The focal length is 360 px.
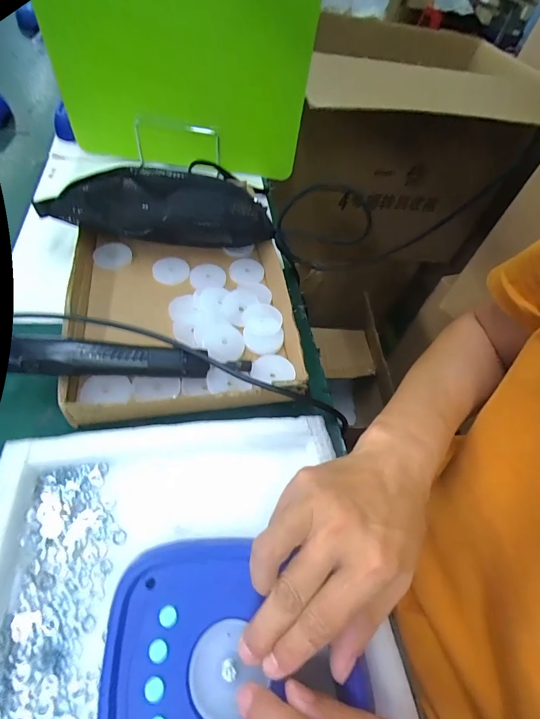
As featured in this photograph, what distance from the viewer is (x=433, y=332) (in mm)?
970

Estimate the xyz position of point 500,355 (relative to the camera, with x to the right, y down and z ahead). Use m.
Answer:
(0.243, -0.005, 0.375)

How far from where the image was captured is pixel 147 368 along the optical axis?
0.38 metres

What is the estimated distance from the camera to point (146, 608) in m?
0.24

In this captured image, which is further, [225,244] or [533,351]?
[225,244]

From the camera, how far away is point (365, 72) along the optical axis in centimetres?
72.0

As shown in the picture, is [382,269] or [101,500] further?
[382,269]

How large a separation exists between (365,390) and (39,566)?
1000 millimetres

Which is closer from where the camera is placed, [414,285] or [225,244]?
[225,244]

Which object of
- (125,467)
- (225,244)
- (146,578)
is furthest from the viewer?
(225,244)

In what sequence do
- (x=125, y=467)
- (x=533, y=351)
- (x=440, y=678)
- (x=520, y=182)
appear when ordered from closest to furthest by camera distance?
(x=533, y=351), (x=125, y=467), (x=440, y=678), (x=520, y=182)

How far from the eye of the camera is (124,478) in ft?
1.04

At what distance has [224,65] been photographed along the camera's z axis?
555 millimetres

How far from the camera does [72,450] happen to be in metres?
0.31

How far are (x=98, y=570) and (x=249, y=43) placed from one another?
0.67 meters

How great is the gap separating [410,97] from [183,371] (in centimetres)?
80.5

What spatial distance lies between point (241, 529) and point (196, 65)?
65.1cm

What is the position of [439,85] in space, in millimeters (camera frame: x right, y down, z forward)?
(349, -565, 734)

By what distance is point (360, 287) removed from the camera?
122.8cm

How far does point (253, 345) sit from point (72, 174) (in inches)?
18.83

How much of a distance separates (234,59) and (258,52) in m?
0.04

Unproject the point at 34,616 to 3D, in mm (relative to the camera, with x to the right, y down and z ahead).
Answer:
(-170, 185, 256)

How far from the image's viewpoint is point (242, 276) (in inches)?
20.54
